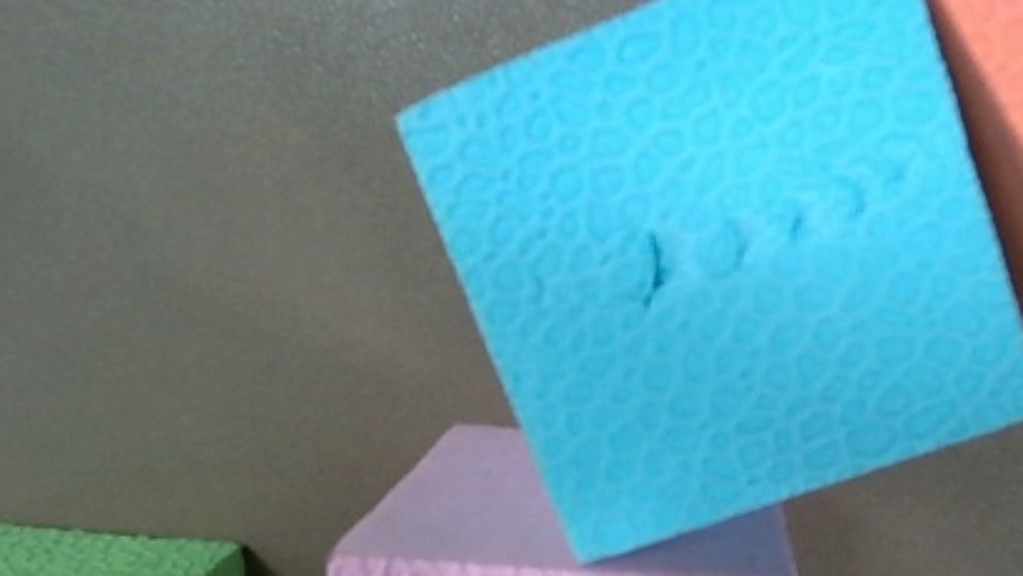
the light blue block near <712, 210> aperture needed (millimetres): 58
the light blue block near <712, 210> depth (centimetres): 10.9
